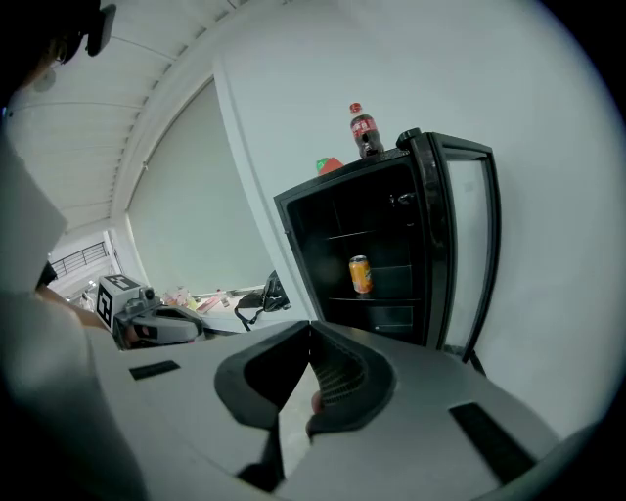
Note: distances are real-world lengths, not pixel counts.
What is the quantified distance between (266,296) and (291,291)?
21.2 cm

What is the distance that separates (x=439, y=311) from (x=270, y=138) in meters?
1.003

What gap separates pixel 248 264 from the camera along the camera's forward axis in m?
1.202

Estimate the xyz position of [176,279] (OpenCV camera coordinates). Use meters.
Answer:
(-2.076, 0.469, 1.758)

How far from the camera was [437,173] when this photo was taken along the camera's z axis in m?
0.176

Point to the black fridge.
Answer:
(391, 211)

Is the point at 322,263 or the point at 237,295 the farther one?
the point at 237,295

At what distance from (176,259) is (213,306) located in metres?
0.906

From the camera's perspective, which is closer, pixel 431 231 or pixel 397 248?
pixel 431 231

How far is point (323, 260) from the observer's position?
1.707 ft

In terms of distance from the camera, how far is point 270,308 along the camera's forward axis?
1.050 m

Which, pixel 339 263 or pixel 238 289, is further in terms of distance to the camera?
pixel 238 289

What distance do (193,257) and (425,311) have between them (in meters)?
2.005

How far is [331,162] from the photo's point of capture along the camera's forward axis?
43.0cm

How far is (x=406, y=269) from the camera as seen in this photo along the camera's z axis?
0.590 m

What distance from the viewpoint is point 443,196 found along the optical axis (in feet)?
0.600

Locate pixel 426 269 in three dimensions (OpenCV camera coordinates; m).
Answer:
(0.252, 0.046, 0.279)

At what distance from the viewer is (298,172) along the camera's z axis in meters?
0.713
